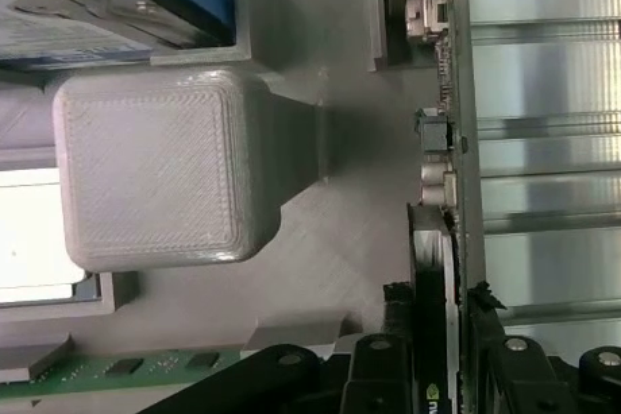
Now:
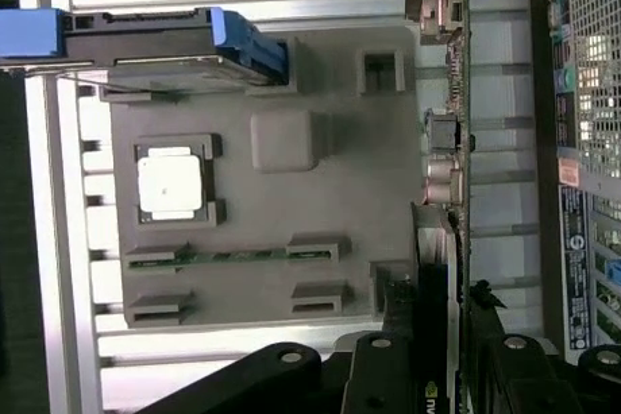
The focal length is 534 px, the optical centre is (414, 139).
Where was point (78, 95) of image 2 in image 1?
out of view
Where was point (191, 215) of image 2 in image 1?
[66, 292]
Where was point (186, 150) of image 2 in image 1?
[58, 173]
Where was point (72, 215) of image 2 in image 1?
out of view
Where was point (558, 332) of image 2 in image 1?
out of view
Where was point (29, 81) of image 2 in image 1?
out of view
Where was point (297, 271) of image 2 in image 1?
hidden
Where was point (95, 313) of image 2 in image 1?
out of view
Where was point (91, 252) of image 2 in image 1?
out of view
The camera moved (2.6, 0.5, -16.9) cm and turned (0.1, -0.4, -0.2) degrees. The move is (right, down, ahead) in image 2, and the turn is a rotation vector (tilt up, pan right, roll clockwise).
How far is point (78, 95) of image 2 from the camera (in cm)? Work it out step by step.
Same point in image 1: out of view, so can't triangulate
Estimated depth ≈ 38.3 cm
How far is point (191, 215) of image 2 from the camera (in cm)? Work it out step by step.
Same point in image 1: (66, 292)
Lens distortion: small
Without the rotation = (66, 292) rotated by (-0.1, 0.4, 0.2) degrees = (71, 291)
Shift in x = 71 - 191 = -120 px
Pixels from centre = 71 - 414 = -343 px
Depth = (focal length × move right - pixels from centre × move ahead) / shift = (534 × 2.6 - (-343) × (-16.9)) / (-120) = (1388.4 - 5796.7) / (-120) = -4408.3 / (-120) = 36.7 cm
